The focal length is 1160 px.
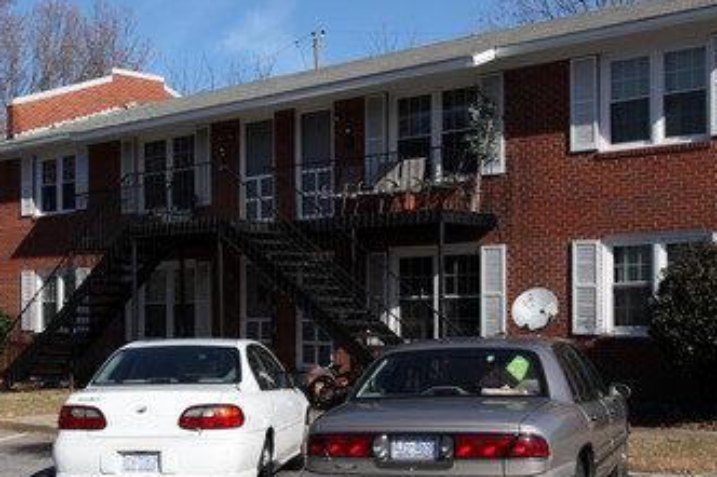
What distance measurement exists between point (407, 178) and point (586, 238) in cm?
360

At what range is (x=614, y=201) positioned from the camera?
1696 centimetres

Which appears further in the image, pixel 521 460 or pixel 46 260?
pixel 46 260

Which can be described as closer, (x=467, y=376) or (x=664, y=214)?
(x=467, y=376)

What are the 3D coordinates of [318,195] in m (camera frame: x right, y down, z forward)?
(-0.69, -0.75, 20.03)

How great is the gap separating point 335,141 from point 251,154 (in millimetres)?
2677

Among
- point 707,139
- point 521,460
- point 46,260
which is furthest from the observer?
point 46,260

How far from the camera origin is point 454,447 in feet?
23.4

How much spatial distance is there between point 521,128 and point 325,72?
736 centimetres

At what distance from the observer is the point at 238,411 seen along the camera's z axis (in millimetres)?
9278

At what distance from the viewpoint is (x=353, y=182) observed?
67.0ft

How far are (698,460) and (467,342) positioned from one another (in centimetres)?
417

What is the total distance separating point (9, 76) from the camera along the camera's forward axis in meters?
51.8

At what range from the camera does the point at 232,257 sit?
76.5 ft

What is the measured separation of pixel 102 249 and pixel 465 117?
27.9 feet

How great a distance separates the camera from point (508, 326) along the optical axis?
18.3 metres

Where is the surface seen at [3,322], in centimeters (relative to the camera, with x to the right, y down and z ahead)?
(-800, 190, 2602)

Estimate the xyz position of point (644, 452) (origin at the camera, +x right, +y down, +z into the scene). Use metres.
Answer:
(2.99, 2.23, 12.07)

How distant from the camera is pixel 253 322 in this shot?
22.8m

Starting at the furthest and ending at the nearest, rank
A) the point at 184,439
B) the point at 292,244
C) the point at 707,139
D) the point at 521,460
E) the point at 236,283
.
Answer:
the point at 236,283 > the point at 292,244 > the point at 707,139 > the point at 184,439 > the point at 521,460

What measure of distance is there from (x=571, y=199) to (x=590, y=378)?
859cm

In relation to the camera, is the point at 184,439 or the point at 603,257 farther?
the point at 603,257

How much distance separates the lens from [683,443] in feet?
41.9
